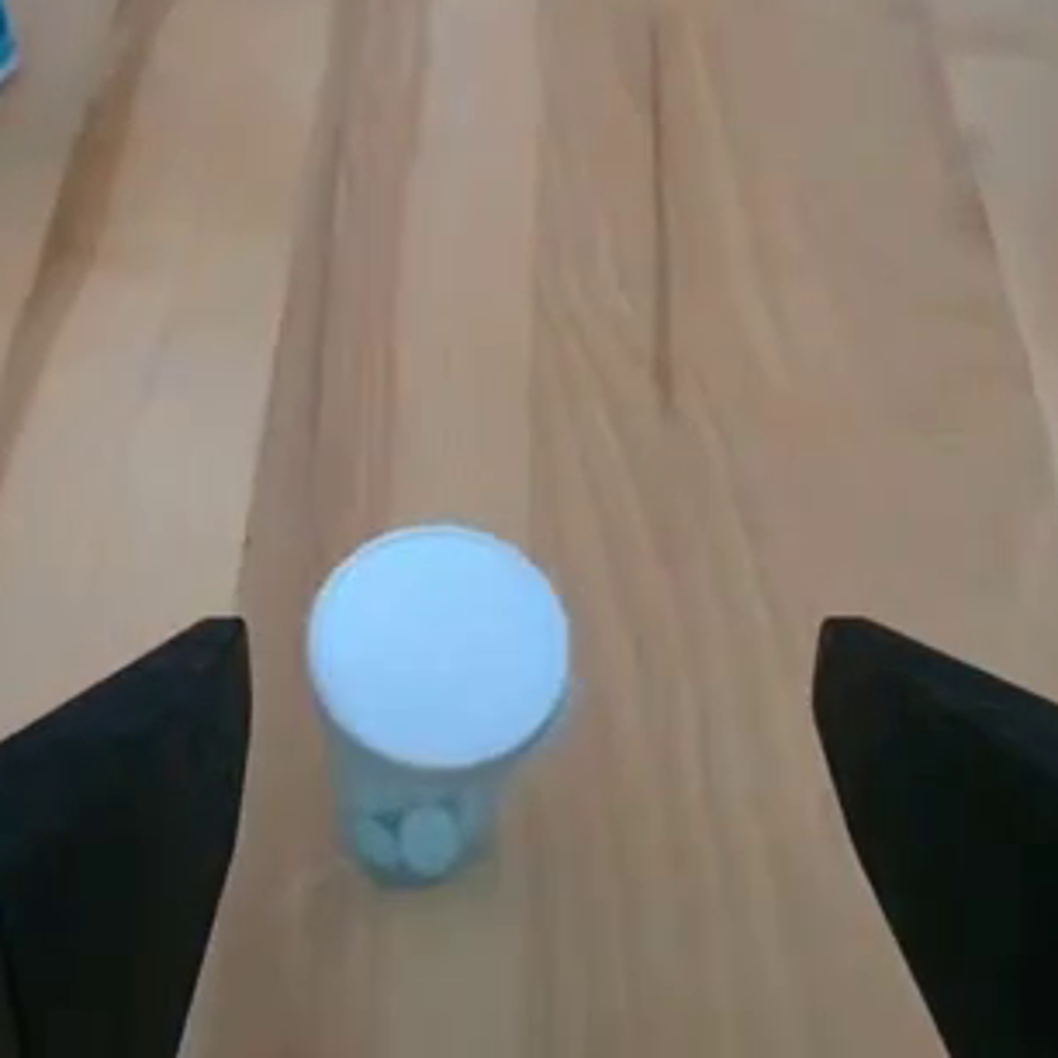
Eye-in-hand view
Q1. Depth to the white cap at (x=437, y=630), please.
(A) 11.0 cm
(B) 21.3 cm
A1. (A) 11.0 cm

Q2. What width must the gripper clear to close on the white cap at (x=437, y=630), in centimeters?
A2. 2.5 cm

